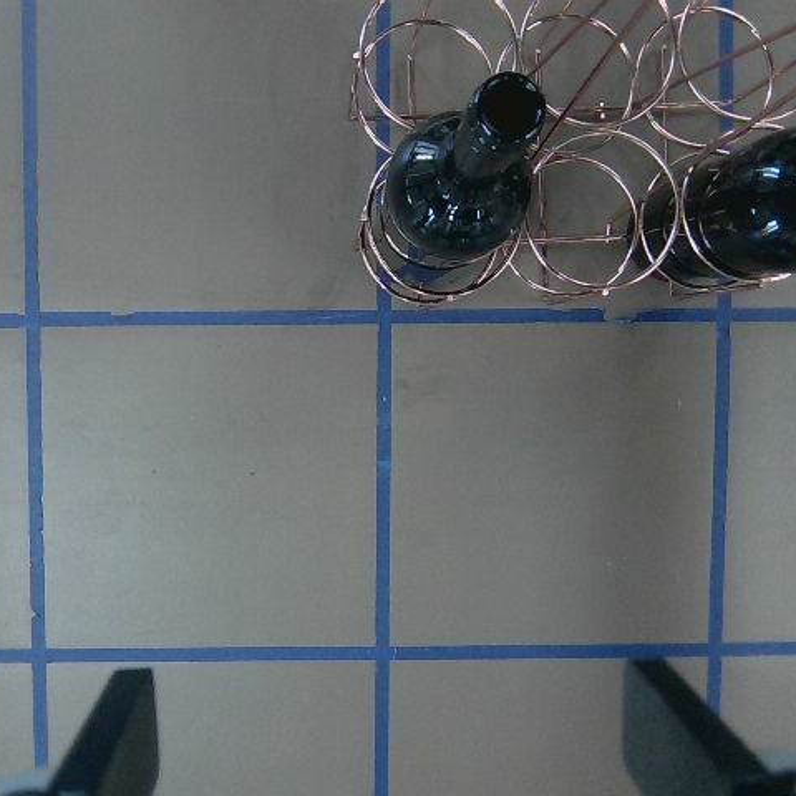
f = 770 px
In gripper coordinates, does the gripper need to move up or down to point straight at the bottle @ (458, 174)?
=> The gripper should go up.
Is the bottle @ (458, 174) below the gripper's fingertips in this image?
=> No.
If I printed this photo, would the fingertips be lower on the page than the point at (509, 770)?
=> No.
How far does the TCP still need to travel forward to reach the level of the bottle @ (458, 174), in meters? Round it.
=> That'd be 0.20 m.
